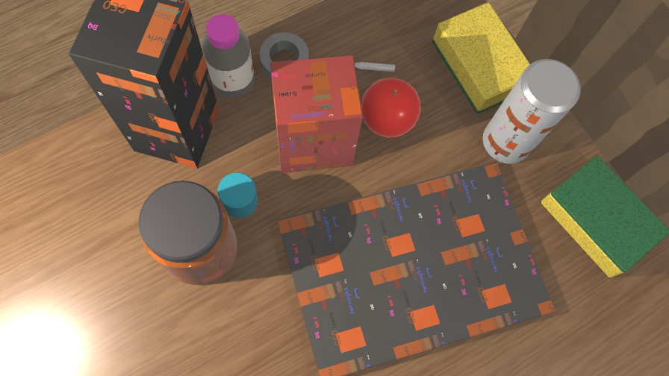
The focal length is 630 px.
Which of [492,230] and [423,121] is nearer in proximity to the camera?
[492,230]

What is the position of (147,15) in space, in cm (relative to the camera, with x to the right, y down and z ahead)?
(-14.3, -13.2, 48.6)

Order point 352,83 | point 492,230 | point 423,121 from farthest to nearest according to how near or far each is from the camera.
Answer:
point 423,121 > point 492,230 > point 352,83

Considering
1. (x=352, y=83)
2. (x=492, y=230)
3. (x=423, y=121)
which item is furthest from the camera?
(x=423, y=121)

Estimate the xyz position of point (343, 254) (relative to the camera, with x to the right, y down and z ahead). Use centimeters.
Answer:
(0.8, 6.6, 62.3)

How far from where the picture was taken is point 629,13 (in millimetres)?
961

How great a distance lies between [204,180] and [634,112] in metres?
0.76

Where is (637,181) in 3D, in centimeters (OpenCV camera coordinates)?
(54.4, -1.1, 113.9)

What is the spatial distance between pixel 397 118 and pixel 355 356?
0.23m

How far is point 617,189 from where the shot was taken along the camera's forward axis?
63.4cm

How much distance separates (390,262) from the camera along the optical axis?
24.52 inches

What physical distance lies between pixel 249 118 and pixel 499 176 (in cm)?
27.0

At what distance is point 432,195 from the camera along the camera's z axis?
2.124 feet

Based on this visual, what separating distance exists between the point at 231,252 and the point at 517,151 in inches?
11.77

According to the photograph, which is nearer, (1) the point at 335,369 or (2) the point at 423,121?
(1) the point at 335,369

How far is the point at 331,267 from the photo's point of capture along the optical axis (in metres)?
0.62

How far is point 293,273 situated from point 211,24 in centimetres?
25.0

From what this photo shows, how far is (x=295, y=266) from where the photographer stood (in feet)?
2.02

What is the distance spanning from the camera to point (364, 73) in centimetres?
70.0

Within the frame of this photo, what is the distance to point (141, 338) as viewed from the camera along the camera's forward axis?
599 millimetres

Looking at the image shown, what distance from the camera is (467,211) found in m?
0.64

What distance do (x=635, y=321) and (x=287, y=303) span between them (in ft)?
1.13
